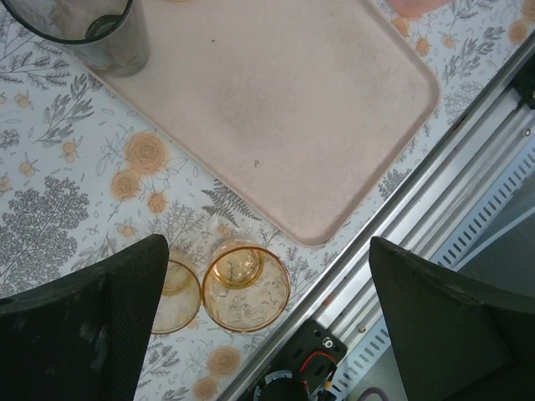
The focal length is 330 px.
How far sideways must you move the gripper to be aligned with the tray at [296, 98], in inches? Number only. Count right as positive. -> 1.3
From the wrist camera view, how far is the flowery table cover at [94, 181] from the fingertips, in inches? Number only. -> 10.9
What is the depth gap between the gripper fingertips and the tray at [296, 98], along the approach direction only, in inches? Number only. -> 10.0
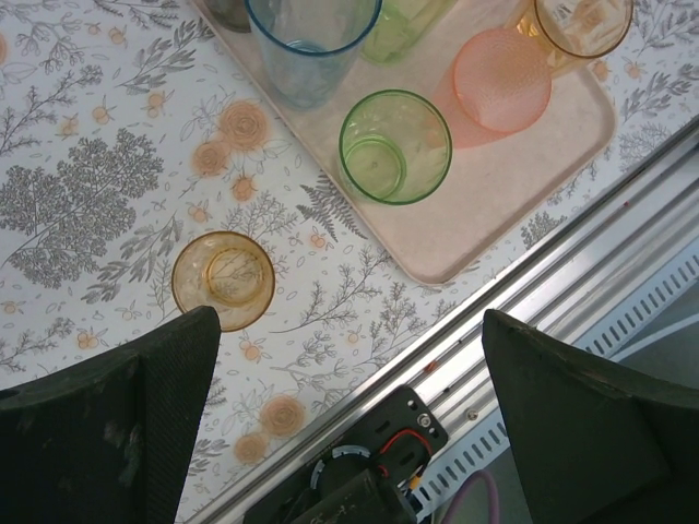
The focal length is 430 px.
How far sideways must you move the gripper to be aligned with the amber translucent plastic tumbler at [494, 92], in inches? Number only. Use signs: + is right. -> 4.1
From the wrist camera view, how far is the tray at [498, 180] from the fingertips, in inches? Number only. -> 12.5
What is the depth gap between the gripper fingertips and the amber translucent plastic tumbler at [494, 92], along the approach direction only, in inches? Number only. -> 8.3
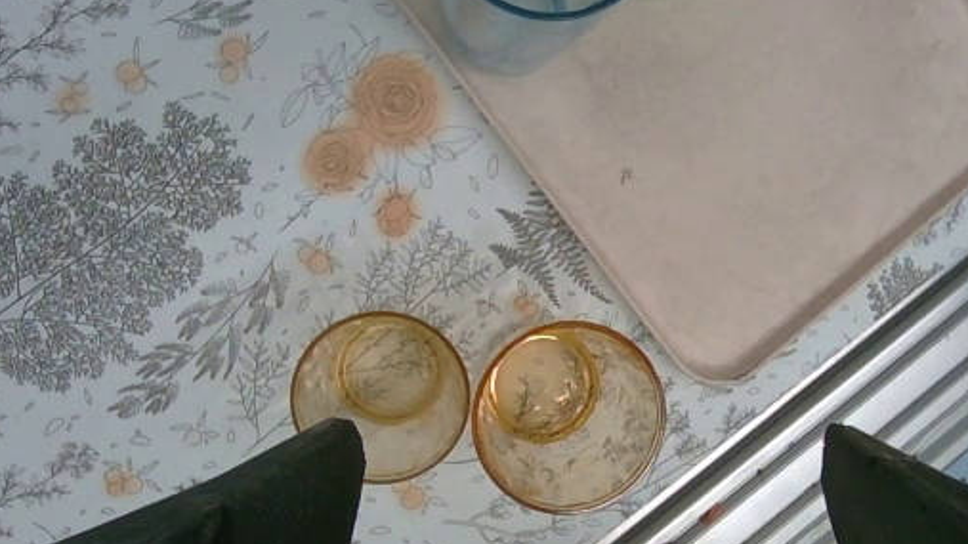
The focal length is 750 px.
How far sideways must you move the gripper to be aligned with the tray at [757, 126], in inches? Number only. Positive means right. -> 3.6
What is the depth gap between the gripper fingertips and the tray at [757, 126], along the approach direction only, in inches? Number only. -> 10.8
